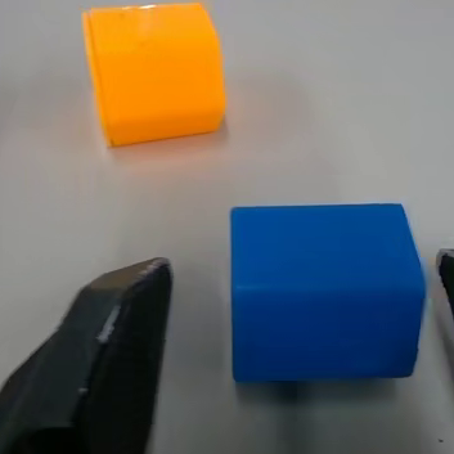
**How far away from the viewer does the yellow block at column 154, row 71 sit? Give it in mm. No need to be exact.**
126 millimetres

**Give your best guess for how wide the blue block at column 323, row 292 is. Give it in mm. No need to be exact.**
30 millimetres

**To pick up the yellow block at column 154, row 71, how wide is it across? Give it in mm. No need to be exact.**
33 millimetres

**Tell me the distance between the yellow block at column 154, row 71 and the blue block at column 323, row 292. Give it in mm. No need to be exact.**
77 millimetres

